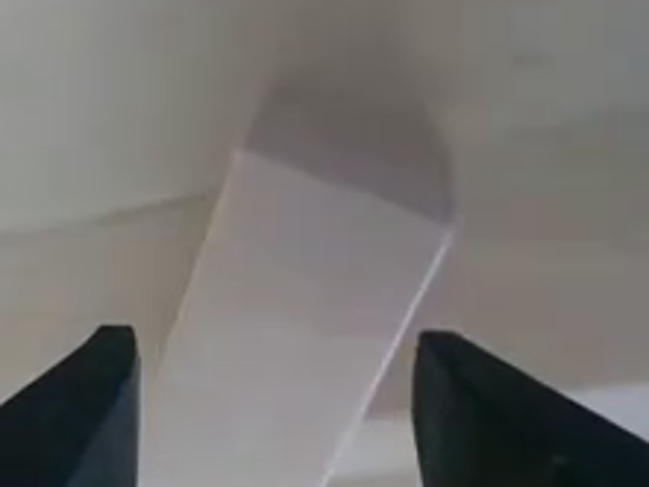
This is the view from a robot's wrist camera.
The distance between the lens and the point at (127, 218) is 16 cm.
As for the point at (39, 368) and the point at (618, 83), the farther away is the point at (39, 368).
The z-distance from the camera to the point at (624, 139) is 15 cm.
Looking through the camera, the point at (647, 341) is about 16 cm away.
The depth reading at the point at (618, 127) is 15 cm.
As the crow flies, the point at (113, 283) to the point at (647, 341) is 9 cm.
